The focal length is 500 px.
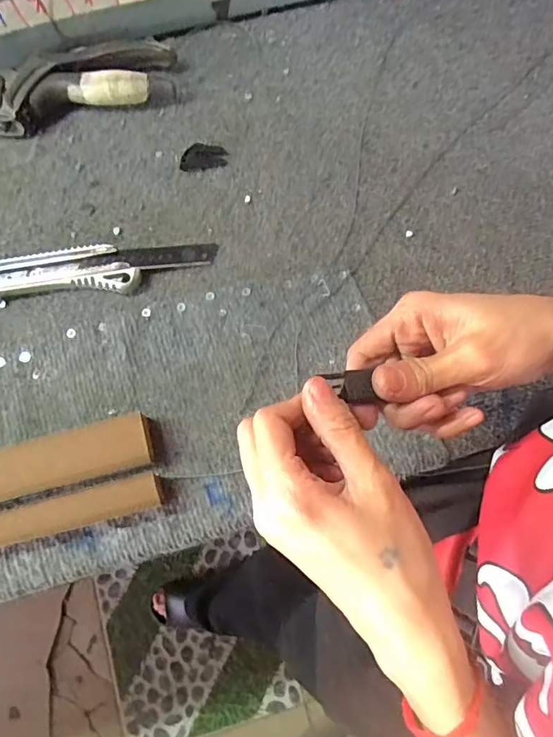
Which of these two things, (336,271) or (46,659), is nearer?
(336,271)

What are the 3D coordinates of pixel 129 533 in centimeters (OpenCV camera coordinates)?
(-9.9, 11.1, 33.1)

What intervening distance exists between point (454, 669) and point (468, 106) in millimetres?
428

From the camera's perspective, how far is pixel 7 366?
36.0 cm

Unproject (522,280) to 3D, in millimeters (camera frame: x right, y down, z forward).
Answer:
(187, -67, 385)

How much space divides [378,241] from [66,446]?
0.275m

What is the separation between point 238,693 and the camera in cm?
112.2

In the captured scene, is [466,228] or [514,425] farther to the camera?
[466,228]

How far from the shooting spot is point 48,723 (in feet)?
3.550

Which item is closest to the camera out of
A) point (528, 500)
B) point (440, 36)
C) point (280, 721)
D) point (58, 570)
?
point (528, 500)

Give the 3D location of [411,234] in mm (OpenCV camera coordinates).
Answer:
(106, -105, 398)

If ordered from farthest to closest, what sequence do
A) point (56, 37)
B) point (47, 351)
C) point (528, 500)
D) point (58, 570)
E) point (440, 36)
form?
point (440, 36)
point (56, 37)
point (47, 351)
point (58, 570)
point (528, 500)

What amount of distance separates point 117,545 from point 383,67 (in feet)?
1.448

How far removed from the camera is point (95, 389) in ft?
1.167

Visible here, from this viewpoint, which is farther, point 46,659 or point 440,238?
point 46,659

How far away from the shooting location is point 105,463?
1.064 ft

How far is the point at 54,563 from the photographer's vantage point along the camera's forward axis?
1.066ft

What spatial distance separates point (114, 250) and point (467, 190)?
0.282 m

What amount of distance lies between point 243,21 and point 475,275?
11.60 inches

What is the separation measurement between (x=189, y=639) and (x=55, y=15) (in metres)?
1.163

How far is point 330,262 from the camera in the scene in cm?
39.1

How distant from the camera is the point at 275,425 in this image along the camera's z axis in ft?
0.708

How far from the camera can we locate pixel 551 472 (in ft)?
0.803
